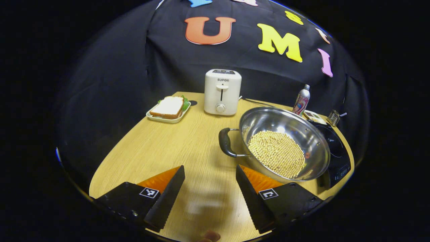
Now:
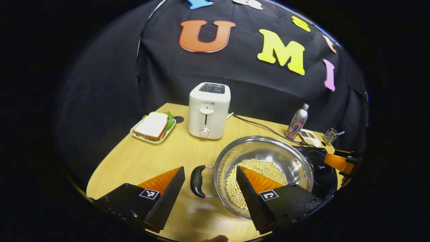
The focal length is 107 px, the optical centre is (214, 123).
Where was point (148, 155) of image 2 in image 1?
[167, 132]
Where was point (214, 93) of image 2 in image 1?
[226, 74]
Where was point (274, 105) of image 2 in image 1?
[278, 90]
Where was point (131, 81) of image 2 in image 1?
[141, 73]
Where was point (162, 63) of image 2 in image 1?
[170, 56]
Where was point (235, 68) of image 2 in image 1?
[240, 57]
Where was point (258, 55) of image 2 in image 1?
[259, 45]
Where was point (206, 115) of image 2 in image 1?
[222, 91]
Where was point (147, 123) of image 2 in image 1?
[163, 105]
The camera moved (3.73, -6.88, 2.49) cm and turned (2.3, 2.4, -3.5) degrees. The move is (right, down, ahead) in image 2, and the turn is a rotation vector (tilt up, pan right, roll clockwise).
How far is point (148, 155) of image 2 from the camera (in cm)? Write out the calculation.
Same point in image 1: (167, 132)
Lens distortion: too large to triangulate
Estimated depth ≈ 24.5 cm
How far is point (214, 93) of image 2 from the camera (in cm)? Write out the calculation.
Same point in image 1: (226, 74)
Lens distortion: too large to triangulate
Estimated depth ≈ 29.2 cm
